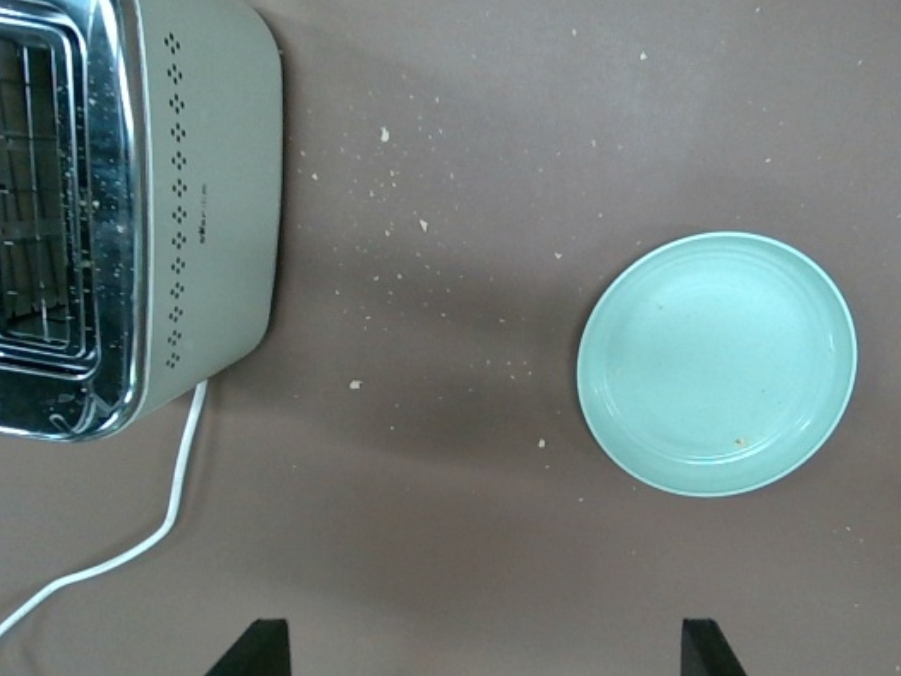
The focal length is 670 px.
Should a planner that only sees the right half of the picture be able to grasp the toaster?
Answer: no
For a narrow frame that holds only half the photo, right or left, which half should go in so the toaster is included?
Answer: left
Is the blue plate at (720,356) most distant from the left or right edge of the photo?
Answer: left
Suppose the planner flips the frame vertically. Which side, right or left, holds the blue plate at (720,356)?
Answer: right
